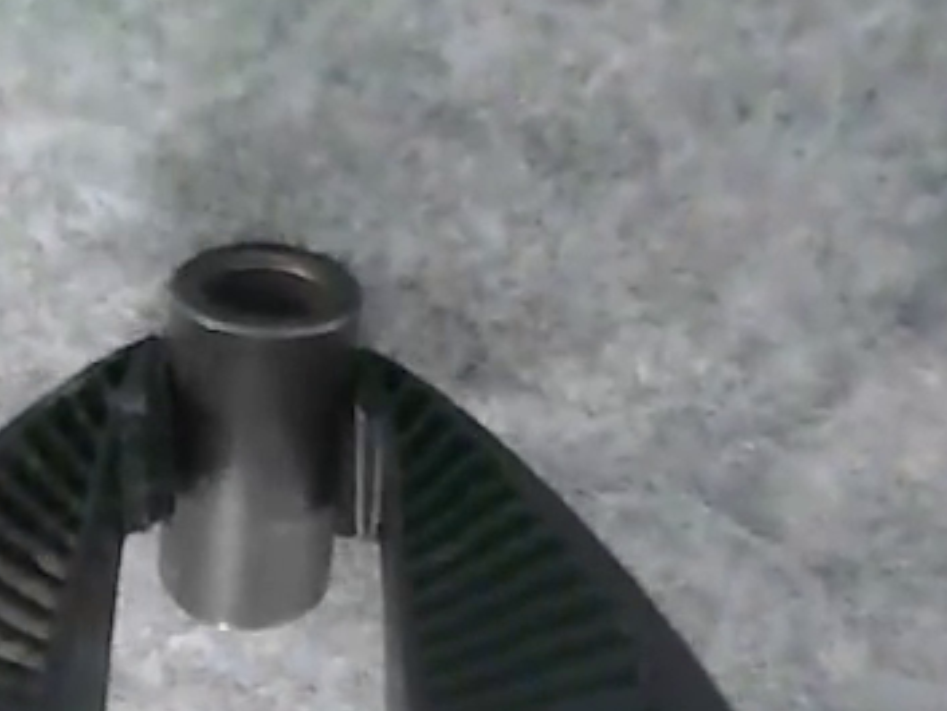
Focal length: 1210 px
The sleeve is at a depth of 4 in.
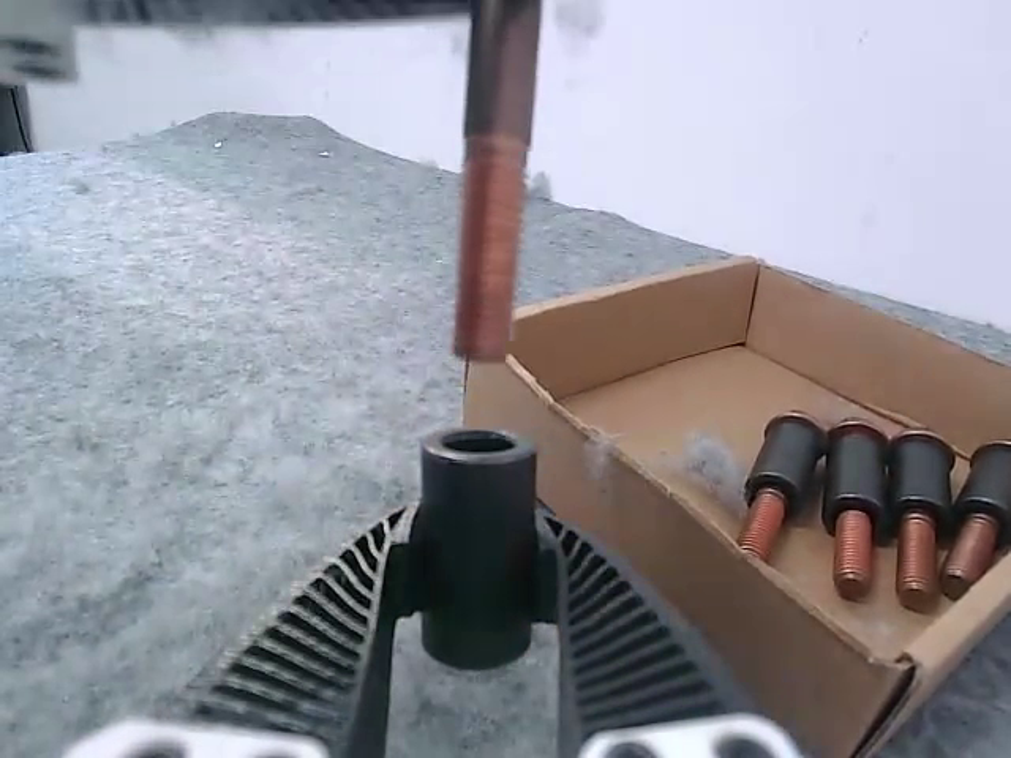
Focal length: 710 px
The black sleeve is at a depth of 4 in.
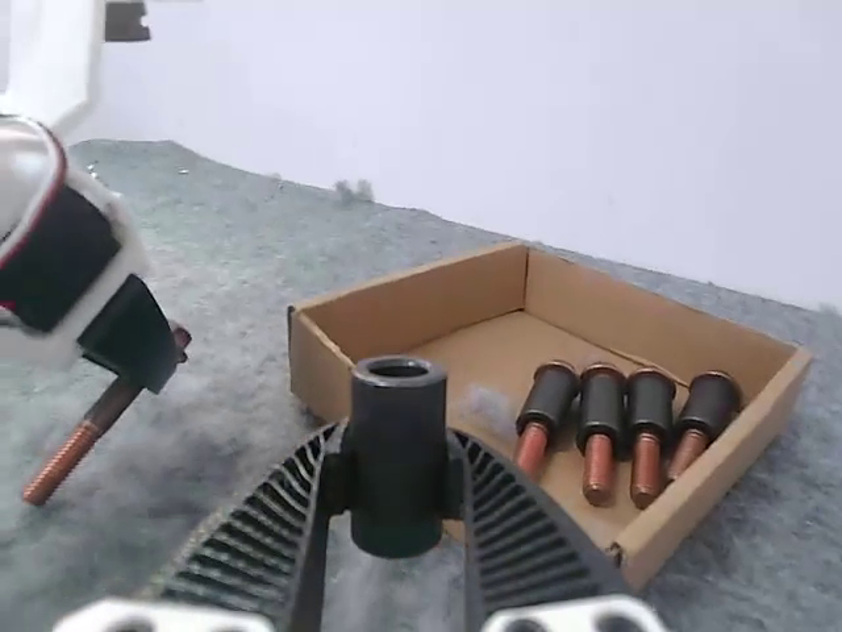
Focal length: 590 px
The upright sleeve is at a depth of 4 in.
